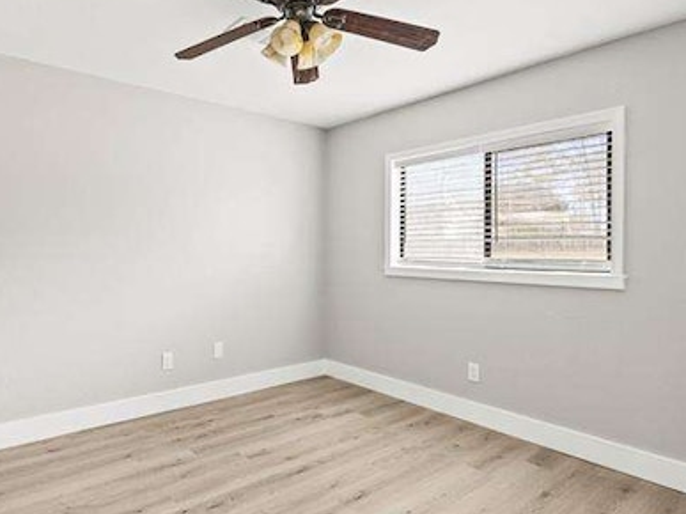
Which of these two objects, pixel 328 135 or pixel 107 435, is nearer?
pixel 107 435

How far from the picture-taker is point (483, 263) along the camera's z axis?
3.73 metres

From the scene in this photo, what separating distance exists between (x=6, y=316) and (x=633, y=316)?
3.66 m

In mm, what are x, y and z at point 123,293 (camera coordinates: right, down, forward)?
(-1589, 262, 3243)

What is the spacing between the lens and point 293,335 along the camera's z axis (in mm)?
4465

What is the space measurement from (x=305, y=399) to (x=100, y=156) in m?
2.46

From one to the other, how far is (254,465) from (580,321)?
2117mm

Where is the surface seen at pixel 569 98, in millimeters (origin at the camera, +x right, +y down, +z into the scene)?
(1338, -973, 3197)

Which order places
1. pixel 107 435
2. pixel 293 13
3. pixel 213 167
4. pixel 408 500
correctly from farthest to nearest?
1. pixel 213 167
2. pixel 107 435
3. pixel 408 500
4. pixel 293 13

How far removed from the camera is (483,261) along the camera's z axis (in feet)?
12.2

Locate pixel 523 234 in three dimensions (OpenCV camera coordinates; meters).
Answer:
(1.17, -0.16, 3.51)

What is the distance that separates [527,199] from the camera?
3.50 m

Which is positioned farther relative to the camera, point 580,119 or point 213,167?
point 213,167

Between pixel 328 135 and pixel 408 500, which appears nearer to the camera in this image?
pixel 408 500

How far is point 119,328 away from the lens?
3.22m

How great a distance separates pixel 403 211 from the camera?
4.27 metres

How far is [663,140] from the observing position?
2885mm

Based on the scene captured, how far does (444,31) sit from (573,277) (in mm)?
1644

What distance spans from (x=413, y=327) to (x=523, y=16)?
2307 mm

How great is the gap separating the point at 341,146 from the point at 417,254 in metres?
1.27

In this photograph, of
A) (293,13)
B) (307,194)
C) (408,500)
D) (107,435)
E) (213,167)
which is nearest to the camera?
(293,13)

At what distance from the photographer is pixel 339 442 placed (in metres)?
3.16

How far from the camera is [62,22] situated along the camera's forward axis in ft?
7.55
